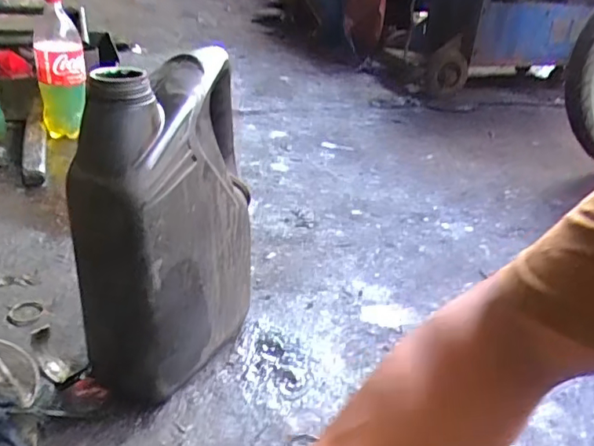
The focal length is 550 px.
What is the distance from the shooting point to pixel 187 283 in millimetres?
552

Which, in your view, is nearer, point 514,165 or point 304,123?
point 514,165

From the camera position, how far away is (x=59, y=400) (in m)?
0.579

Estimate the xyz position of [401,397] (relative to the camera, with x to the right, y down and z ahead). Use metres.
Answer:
(0.056, 0.093, 0.291)

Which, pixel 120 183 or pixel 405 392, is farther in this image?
pixel 120 183

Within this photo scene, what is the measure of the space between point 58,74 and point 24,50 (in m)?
0.180

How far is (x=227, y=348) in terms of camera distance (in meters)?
0.672

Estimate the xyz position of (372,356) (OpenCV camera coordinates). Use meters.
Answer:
(0.094, 0.166, 0.681)

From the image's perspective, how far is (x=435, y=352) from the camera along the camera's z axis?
293mm

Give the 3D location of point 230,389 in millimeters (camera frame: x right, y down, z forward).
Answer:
(-76, 189, 621)

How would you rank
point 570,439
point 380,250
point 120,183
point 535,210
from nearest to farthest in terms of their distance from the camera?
point 120,183
point 570,439
point 380,250
point 535,210

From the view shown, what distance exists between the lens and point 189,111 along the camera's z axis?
50.2cm

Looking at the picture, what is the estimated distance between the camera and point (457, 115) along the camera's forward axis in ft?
5.058

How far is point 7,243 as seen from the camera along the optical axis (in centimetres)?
85.6

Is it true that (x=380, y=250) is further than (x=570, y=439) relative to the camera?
Yes

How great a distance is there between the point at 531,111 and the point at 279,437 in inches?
53.06

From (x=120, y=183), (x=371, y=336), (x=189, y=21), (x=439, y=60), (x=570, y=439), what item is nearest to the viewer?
(x=120, y=183)

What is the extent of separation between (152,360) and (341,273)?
372mm

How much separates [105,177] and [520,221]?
82.5 cm

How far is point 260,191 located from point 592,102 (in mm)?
770

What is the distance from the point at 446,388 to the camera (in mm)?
287

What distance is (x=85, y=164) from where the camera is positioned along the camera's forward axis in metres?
0.485

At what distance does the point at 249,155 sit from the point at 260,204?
26.7cm
